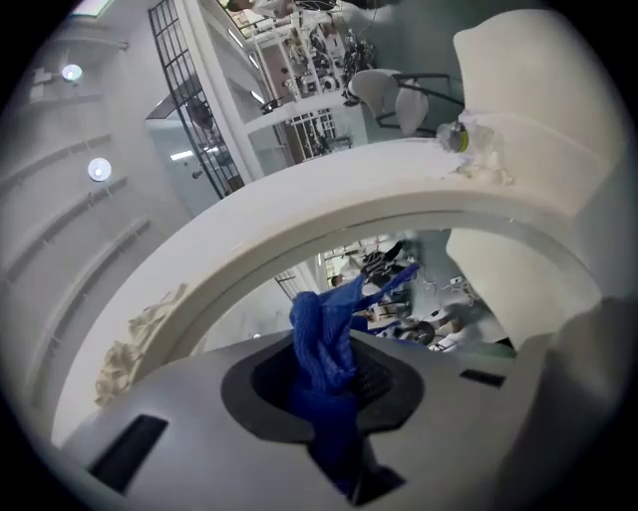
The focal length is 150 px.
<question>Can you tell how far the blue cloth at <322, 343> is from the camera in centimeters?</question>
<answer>8.5 centimeters</answer>
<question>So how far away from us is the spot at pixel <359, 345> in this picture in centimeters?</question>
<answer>8.0 centimeters</answer>
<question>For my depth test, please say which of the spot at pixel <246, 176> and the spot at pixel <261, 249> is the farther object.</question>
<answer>the spot at pixel <246, 176></answer>
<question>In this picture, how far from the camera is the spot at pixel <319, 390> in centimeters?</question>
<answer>6.9 centimeters</answer>
